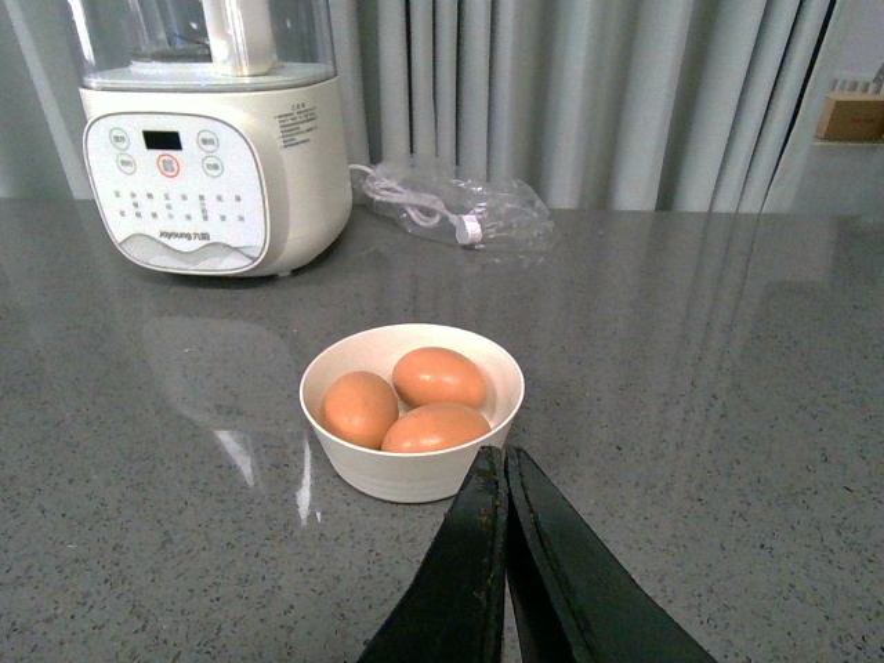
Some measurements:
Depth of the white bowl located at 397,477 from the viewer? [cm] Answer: 25.9 cm
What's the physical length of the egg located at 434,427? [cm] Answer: 5.1 cm
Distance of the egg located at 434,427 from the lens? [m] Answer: 0.267 m
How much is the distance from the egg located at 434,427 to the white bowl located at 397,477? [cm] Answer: 2.9 cm
